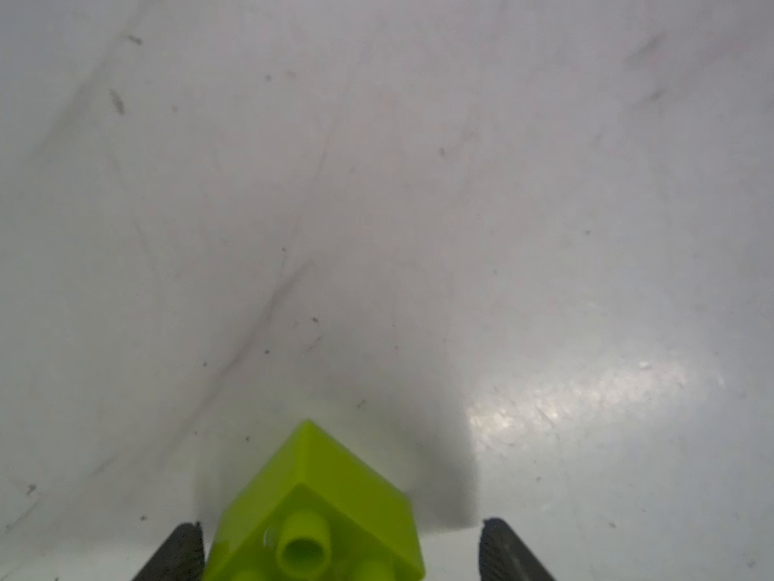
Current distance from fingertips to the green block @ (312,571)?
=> About 1.1 in straight-line.
